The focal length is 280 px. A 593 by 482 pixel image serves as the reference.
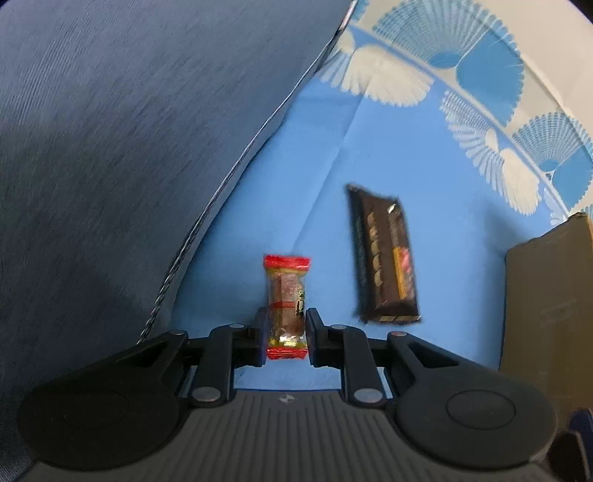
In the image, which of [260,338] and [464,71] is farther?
[464,71]

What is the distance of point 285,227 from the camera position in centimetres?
21.5

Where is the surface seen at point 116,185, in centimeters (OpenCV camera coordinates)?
(-5.1, -1.9, 6.9)

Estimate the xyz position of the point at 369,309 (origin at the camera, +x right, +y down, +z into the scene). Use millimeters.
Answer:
(59, 45, 195)

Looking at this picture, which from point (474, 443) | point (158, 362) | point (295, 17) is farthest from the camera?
point (295, 17)

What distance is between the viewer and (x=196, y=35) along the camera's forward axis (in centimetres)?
7.7

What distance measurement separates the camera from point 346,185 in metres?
0.24

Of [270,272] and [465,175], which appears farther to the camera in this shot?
[465,175]

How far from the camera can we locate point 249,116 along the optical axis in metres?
0.15

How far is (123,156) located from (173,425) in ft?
0.24

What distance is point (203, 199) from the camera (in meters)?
0.15

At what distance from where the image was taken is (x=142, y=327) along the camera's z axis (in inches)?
4.74

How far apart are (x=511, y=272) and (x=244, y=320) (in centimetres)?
31.1

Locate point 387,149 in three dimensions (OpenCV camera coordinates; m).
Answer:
(0.108, -0.109, 0.280)

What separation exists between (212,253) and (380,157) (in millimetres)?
196

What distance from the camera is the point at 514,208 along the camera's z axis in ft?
1.06

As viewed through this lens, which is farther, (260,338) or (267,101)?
(267,101)

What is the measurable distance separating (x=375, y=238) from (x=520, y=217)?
317mm

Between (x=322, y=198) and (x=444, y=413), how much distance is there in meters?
0.20

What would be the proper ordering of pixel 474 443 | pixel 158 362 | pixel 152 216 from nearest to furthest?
pixel 474 443
pixel 158 362
pixel 152 216

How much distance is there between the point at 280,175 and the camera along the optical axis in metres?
0.23

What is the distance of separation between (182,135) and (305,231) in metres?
0.14

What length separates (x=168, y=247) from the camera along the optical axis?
124 mm
